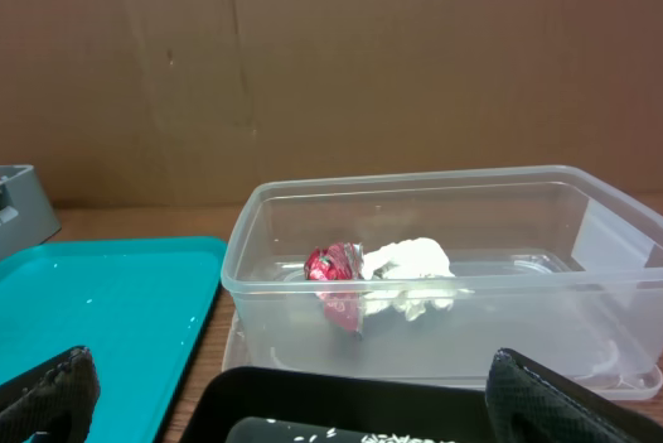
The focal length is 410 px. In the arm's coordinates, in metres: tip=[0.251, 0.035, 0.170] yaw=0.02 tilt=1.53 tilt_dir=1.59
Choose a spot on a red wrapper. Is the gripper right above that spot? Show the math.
Red wrapper: at (334, 263)
Where the gripper would land: below the picture
Error right in the picture ≈ 0.027 m
Error up in the picture ≈ 0.266 m
Picture right, in the arm's axes = (cos(yaw), sin(yaw)) = (cos(0.02), sin(0.02)) = (1.000, 0.020)
Picture up, in the arm's axes = (-sin(yaw), cos(yaw)) = (-0.020, 1.000)
Move = error right × picture right + error up × picture up = 0.027 × (1.000, 0.020) + 0.266 × (-0.020, 1.000) = (0.022, 0.267) m
Goal = tip + move = (0.251, 0.035) + (0.022, 0.267) = (0.273, 0.302) m
Length of the move = √(0.022² + 0.267²) = 0.268 m
Lined up (within 0.02 m)? 0.268 ≥ 0.02, so no
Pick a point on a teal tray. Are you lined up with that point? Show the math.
Teal tray: at (115, 297)
Where the gripper would land: below the picture
Error right in the picture ≈ -0.211 m
Error up in the picture ≈ 0.289 m
Picture right, in the arm's axes = (cos(yaw), sin(yaw)) = (cos(0.02), sin(0.02)) = (1.000, 0.020)
Picture up, in the arm's axes = (-sin(yaw), cos(yaw)) = (-0.020, 1.000)
Move = error right × picture right + error up × picture up = -0.211 × (1.000, 0.020) + 0.289 × (-0.020, 1.000) = (-0.217, 0.285) m
Goal = tip + move = (0.251, 0.035) + (-0.217, 0.285) = (0.034, 0.320) m
Length of the move = √((-0.217)² + 0.285²) = 0.358 m
Lined up (within 0.02 m)? 0.358 ≥ 0.02, so no
